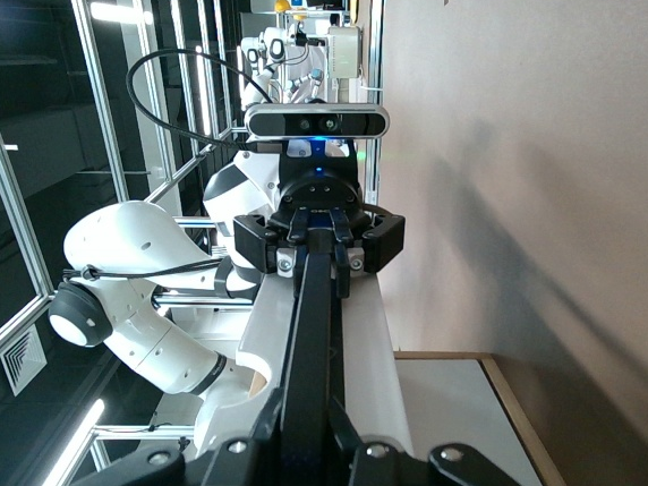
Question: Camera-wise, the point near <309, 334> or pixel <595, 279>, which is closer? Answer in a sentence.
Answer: The point near <309, 334> sits closer.

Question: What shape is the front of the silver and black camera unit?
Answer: It is a long, narrow bar with rounded ends.

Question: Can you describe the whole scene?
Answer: A white robot arm with dark joint covers fills the middle of the view, with a silver and black camera and black gripper parts attached to it. Metal framing and bright strip lights are on the left, and a plain beige surface with soft shadows is on the right. More white robotic equipment can be seen at the top.

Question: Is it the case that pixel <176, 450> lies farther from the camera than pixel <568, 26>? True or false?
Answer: False.

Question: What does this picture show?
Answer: A white robot arm carrying a camera and a black gripper is seen close up beside a plain wall-like surface, with metal framing and more robotic equipment behind it.

